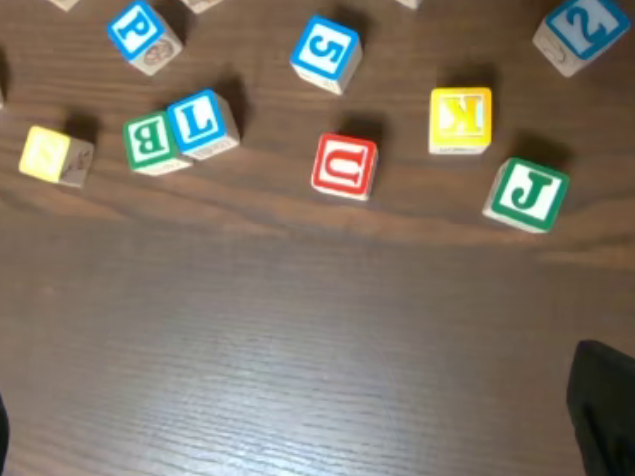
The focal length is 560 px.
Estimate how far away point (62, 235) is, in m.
0.374
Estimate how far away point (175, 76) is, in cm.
36.2
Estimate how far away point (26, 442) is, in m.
0.370
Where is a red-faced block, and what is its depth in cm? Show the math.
Pixel: (346, 160)
Edge pixels: (315, 160), (374, 172)
Apparent span = sqrt((374 - 315)**2 + (172 - 160)**2) = 60 px
True span ~ 3.2 cm
Distance = focal length * true span / apparent span = 560 * 3.2 / 60 = 29.9 cm
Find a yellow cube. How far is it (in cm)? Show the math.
Pixel: (461, 124)
Edge pixels: (461, 88), (461, 153)
Apparent span = 153 - 88 = 65 px
True span ~ 3.4 cm
Distance = focal length * true span / apparent span = 560 * 3.4 / 65 = 29.3 cm
